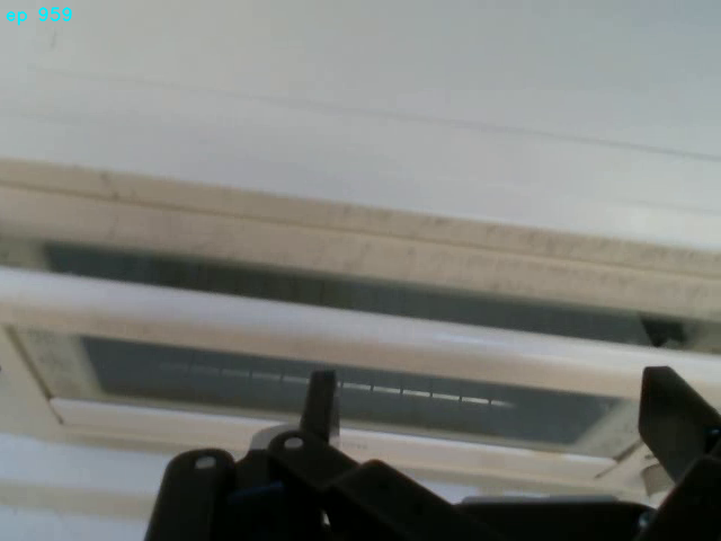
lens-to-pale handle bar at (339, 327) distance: 26.1 centimeters.
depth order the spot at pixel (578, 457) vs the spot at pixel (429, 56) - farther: The spot at pixel (578, 457).
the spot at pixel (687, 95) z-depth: 33.7 centimeters.
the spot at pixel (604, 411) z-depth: 44.0 centimeters.
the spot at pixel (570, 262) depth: 29.6 centimeters.
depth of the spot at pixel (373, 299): 31.8 centimeters.
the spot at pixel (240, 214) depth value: 28.4 centimeters.
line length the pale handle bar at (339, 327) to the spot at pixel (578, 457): 29.3 centimeters.
